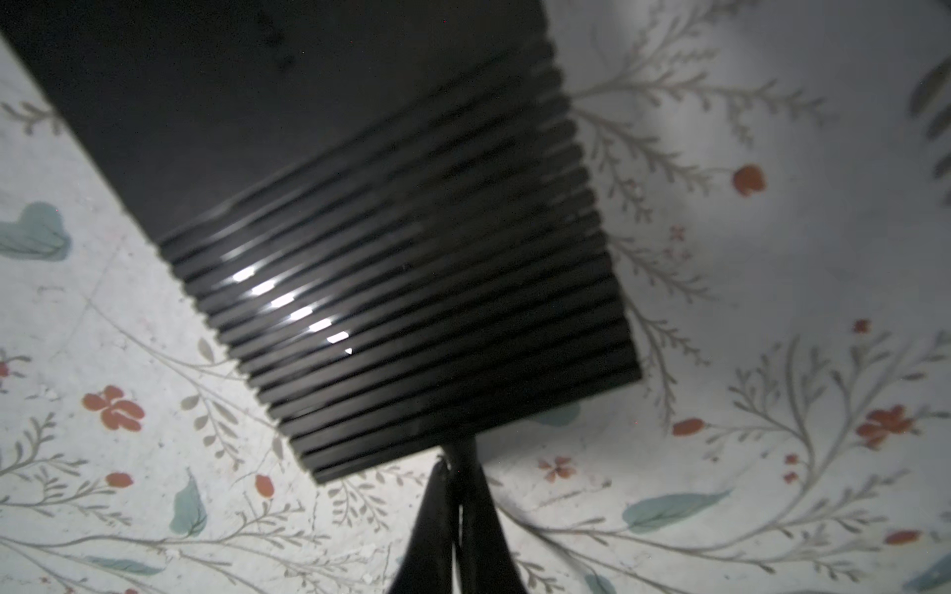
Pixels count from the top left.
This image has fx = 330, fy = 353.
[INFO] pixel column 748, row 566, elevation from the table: 0.00 m
